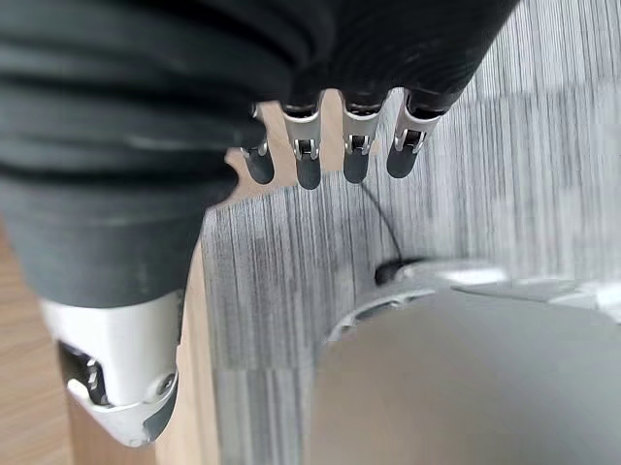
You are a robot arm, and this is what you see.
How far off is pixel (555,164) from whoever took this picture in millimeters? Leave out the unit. 524
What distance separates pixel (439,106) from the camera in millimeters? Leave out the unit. 107
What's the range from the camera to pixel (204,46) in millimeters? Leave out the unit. 47
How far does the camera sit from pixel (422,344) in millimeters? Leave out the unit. 157
